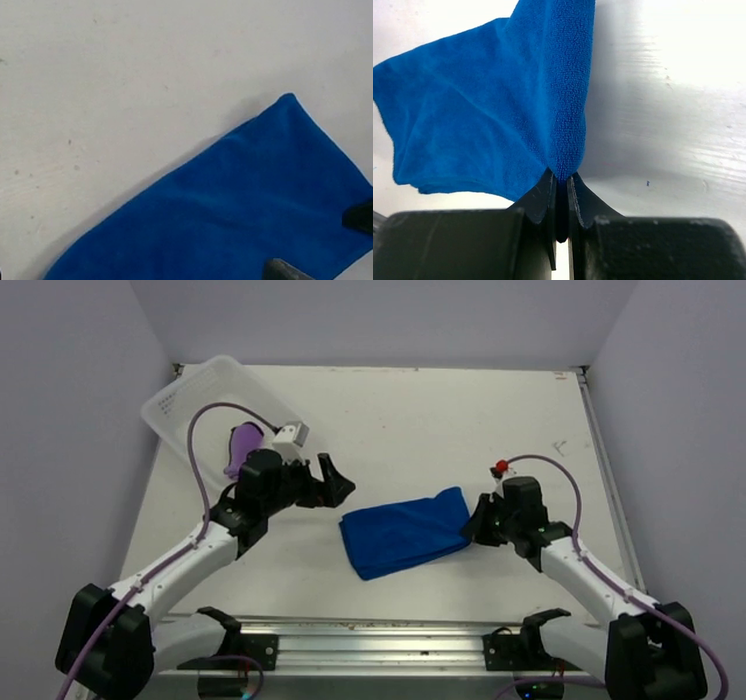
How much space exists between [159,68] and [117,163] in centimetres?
9.6

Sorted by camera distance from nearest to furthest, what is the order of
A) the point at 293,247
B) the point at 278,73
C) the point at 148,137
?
the point at 148,137 → the point at 293,247 → the point at 278,73

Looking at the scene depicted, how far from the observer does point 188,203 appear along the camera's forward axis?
33.7cm

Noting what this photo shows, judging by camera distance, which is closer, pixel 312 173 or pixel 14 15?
pixel 14 15

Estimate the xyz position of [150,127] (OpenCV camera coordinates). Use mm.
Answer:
(-28, -9, 354)

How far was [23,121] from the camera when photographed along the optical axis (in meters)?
0.295

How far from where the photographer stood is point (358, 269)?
1.468 feet

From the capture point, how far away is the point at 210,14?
434mm

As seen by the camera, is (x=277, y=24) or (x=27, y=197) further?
(x=277, y=24)

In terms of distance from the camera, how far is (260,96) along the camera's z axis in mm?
439

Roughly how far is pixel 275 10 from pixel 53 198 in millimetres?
324

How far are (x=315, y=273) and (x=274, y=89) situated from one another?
0.181 m

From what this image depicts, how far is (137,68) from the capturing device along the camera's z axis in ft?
1.197

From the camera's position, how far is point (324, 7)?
55.2cm

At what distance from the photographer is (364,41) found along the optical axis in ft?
1.907

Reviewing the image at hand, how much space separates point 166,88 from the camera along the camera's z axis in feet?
1.233

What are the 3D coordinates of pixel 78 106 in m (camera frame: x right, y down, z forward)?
(-0.078, -0.024, 0.323)

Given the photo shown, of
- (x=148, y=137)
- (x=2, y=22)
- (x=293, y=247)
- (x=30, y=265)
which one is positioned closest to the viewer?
(x=30, y=265)

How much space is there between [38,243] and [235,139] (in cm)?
18.7

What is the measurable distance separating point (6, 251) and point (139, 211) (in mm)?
95

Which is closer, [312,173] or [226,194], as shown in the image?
[226,194]

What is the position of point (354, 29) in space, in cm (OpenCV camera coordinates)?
(20.3, -13.3, 57.7)

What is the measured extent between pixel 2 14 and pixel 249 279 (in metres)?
0.268
